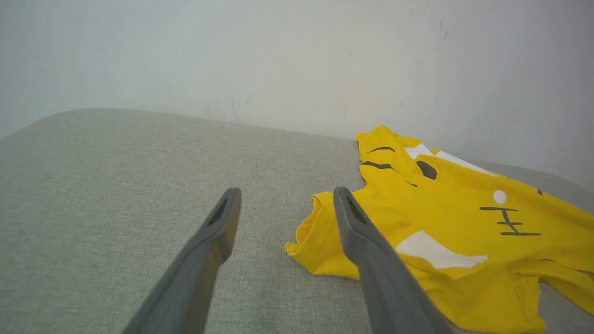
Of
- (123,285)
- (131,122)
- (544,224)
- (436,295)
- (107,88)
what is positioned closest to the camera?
(123,285)

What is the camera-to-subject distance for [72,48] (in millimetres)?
439

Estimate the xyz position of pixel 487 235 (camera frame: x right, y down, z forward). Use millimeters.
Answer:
(208, 62, 240)

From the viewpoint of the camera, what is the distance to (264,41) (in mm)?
445

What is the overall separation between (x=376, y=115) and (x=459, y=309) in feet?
1.488

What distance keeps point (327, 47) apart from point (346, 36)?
0.041m

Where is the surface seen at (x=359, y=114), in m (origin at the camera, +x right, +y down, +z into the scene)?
(0.150, -0.152, 0.541)

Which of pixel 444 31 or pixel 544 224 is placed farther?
pixel 444 31

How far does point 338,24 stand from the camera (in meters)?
0.430

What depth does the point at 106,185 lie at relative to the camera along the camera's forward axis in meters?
0.220

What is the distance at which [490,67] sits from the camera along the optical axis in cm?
47.6

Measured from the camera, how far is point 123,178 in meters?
0.230

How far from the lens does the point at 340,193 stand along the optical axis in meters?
0.101

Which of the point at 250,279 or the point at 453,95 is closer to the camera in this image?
the point at 250,279

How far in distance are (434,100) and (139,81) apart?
669 mm

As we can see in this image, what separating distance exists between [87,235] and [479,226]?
381mm

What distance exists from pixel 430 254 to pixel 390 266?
0.564 feet

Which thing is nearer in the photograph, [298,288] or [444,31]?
[298,288]

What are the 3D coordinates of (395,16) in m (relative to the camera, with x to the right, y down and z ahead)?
(0.187, -0.311, 0.421)

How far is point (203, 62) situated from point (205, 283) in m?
0.513

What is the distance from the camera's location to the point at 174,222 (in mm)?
197

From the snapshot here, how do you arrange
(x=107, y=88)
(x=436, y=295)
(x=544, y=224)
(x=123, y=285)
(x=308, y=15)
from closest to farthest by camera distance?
(x=123, y=285) → (x=436, y=295) → (x=544, y=224) → (x=308, y=15) → (x=107, y=88)

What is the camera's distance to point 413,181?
11.80 inches
